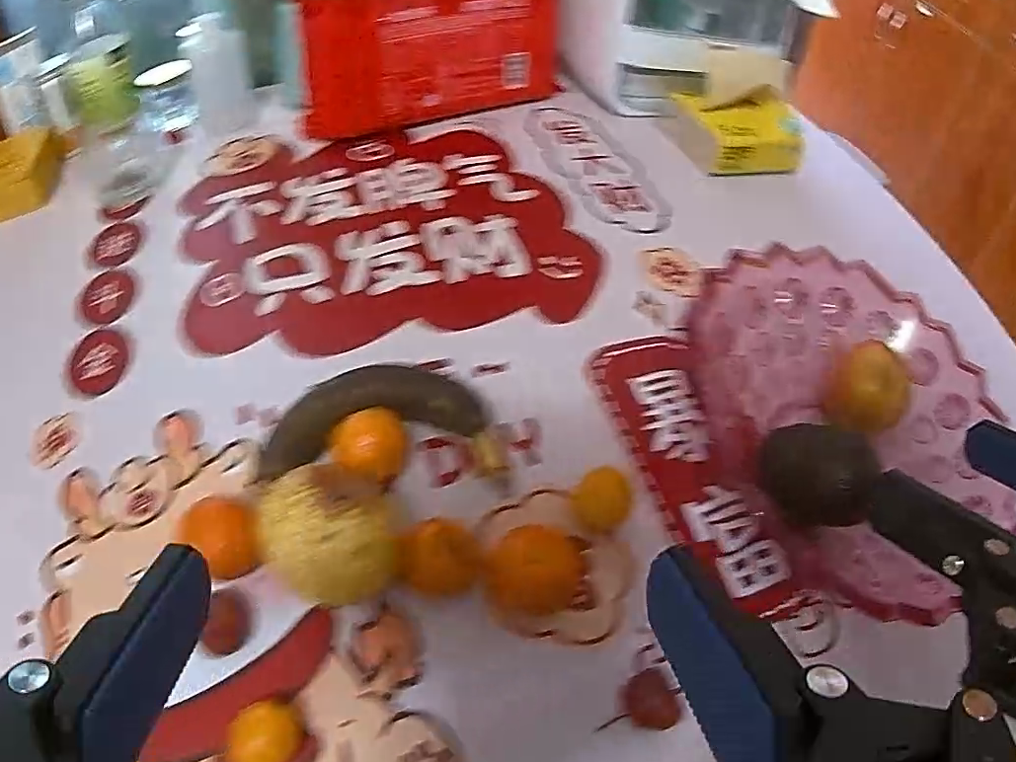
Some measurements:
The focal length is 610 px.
> If the pale yellow pear-like fruit near (332, 536) were knocked directly away from the dark avocado, would it slide toward the right or left edge of the picture?
(A) left (B) right
A
> If you swept your gaze across the photo from one side edge to the other, which edge, left or right, should you start from to reach the red-yellow apple as early as possible?
(A) left (B) right
B
> To put the dark avocado on the opposite side of the pale yellow pear-like fruit near (332, 536) in the camera's view, should it be moved left or right?
(A) left (B) right
A
> If this photo were rotated 90 degrees clockwise, would the red-yellow apple end up nearer the top or bottom?
(A) bottom (B) top
A
